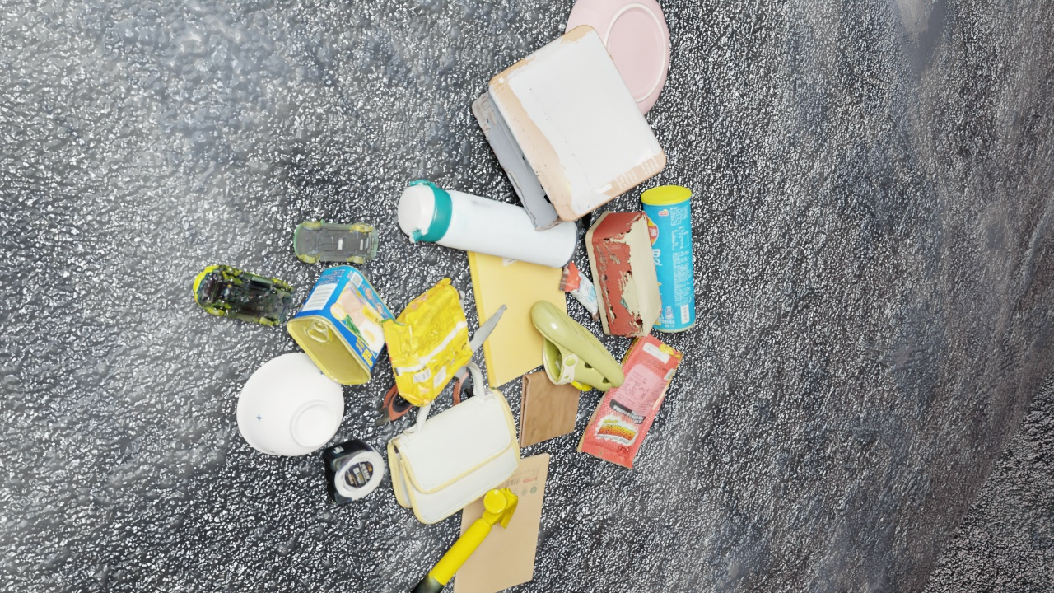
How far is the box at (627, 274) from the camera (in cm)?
105.4
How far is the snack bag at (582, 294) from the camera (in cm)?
105.3
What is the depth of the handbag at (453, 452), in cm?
93.2
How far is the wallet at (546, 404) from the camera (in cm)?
107.9
